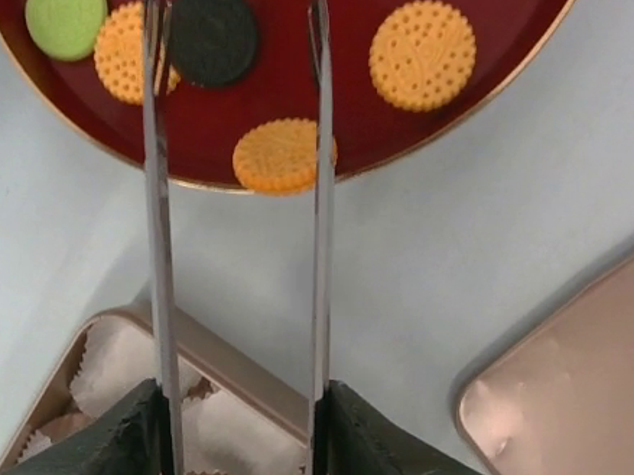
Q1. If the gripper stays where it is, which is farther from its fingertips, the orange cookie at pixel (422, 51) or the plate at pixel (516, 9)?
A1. The plate

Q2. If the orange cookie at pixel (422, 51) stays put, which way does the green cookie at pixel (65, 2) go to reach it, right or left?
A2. Right

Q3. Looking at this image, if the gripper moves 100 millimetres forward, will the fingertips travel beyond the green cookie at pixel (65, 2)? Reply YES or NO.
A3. NO

